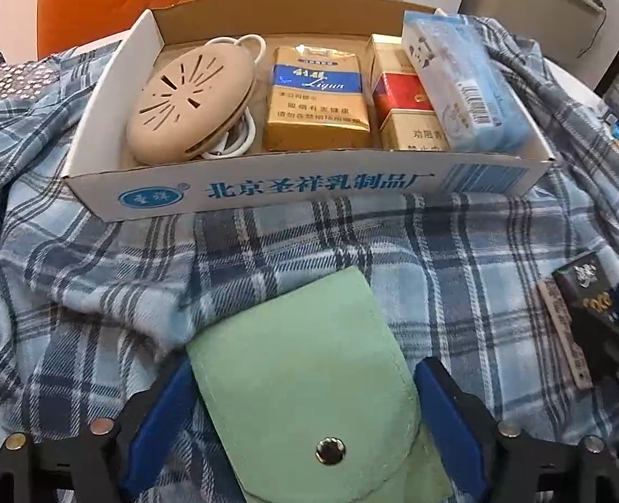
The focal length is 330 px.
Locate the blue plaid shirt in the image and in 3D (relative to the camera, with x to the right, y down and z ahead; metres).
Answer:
(32, 288), at (-0.128, 0.015, 0.114)

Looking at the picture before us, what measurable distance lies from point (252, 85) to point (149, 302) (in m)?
0.11

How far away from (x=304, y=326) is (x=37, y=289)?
123 millimetres

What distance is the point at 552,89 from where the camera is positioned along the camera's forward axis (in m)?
0.19

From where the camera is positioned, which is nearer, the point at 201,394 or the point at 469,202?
the point at 201,394

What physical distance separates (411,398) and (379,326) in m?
0.03

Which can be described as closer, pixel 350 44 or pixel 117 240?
pixel 117 240

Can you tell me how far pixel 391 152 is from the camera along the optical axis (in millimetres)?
126

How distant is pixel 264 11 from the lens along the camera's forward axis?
213 millimetres

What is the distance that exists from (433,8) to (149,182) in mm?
266

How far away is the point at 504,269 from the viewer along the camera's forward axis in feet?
0.50

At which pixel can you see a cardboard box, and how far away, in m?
[304,185], 0.141 m

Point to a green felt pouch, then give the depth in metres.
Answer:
(309,412), 0.100 metres

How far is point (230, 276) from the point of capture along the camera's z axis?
0.14 m

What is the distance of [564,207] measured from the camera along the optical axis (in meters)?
0.17

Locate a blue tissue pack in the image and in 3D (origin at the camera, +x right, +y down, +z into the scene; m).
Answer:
(460, 82), at (0.069, -0.078, 0.126)

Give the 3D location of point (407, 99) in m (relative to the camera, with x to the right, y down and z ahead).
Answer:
(0.049, -0.077, 0.150)

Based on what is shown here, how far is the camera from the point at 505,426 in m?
0.07

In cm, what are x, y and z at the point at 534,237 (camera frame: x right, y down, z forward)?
(12.9, -1.0, 15.9)

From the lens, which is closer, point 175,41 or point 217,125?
point 217,125

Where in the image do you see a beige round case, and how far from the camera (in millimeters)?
(191, 114), 141 millimeters

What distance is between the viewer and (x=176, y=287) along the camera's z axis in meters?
0.12
